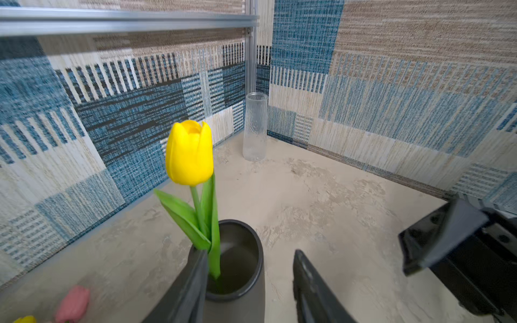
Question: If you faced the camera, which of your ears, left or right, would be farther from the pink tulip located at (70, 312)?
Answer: Left.

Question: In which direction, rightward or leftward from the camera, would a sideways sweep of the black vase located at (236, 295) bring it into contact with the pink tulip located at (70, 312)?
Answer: Leftward.

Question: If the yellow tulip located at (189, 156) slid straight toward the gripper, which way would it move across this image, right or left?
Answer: Right.

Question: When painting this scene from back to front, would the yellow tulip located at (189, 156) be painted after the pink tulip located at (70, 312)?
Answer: Yes.

